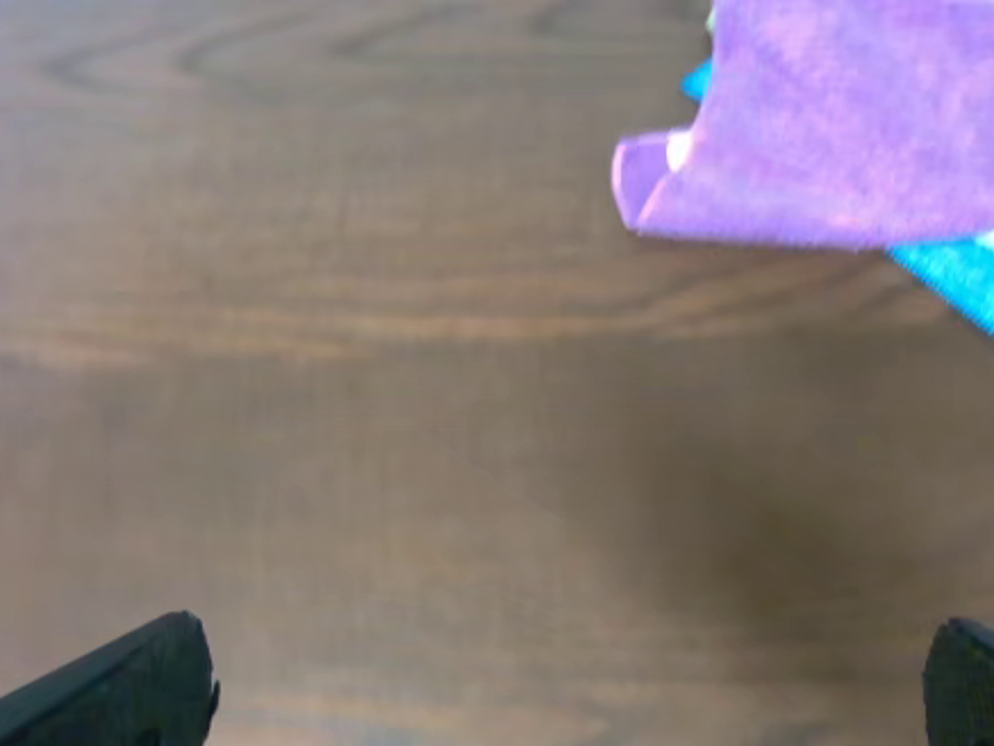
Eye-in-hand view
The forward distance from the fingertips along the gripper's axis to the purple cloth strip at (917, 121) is 0.355 m.
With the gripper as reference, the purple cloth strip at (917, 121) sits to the right.
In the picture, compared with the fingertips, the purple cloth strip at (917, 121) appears higher.
